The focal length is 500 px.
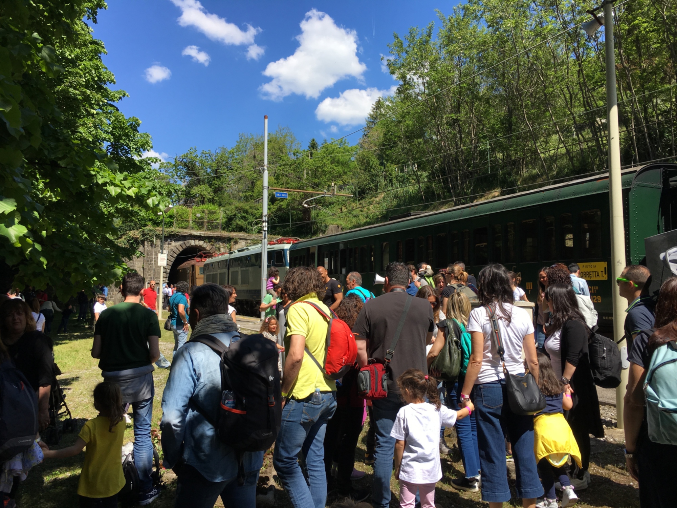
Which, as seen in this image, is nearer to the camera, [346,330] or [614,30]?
[346,330]

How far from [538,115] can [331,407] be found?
29888mm

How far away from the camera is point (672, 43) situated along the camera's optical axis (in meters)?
20.1

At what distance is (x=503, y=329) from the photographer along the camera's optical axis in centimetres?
373

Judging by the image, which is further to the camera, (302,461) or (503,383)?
(302,461)

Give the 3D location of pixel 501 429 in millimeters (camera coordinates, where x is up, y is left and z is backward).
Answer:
(-1292, -1195, -3689)

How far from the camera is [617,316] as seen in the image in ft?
20.8

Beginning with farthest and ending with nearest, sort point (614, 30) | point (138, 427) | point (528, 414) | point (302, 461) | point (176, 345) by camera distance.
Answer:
point (614, 30), point (176, 345), point (302, 461), point (138, 427), point (528, 414)

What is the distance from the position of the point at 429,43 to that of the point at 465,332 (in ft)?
102

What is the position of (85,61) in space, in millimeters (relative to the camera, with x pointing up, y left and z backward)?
(6424, 8435, -16766)

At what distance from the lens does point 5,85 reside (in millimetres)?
2770

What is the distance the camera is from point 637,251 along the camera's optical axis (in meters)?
10.2

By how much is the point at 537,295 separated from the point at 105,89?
52.2 feet

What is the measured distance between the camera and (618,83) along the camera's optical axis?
2236 cm

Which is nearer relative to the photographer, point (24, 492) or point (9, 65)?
point (9, 65)

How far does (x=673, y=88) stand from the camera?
20.6 meters

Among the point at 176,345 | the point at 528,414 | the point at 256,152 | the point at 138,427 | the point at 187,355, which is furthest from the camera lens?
the point at 256,152

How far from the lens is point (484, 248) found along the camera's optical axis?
13.6 meters

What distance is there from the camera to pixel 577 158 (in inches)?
1108

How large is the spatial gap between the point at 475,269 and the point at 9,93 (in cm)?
1239

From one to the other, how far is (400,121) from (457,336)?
33511 millimetres

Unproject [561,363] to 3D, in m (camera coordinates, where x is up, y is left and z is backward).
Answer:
(-0.97, -1.97, -4.43)

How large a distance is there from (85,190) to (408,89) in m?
31.8
